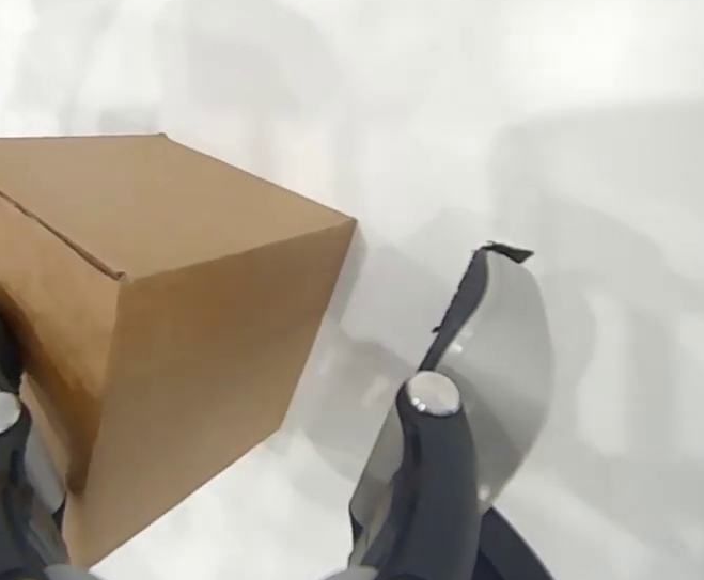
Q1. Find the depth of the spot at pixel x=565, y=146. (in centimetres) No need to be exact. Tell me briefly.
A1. I'd say 12 centimeters.

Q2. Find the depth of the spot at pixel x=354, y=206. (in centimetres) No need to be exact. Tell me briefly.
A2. I'd say 15 centimeters.

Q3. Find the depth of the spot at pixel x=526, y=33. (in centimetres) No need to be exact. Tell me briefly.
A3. I'd say 12 centimeters.

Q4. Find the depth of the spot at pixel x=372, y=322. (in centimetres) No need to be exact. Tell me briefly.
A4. I'd say 15 centimeters.

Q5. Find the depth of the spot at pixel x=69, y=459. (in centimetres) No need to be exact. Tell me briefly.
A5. I'd say 11 centimeters.

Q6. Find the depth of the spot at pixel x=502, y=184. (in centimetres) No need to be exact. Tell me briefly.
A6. I'd say 13 centimeters.

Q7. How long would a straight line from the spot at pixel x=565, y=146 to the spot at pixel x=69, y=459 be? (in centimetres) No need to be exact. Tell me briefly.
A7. Approximately 13 centimeters.

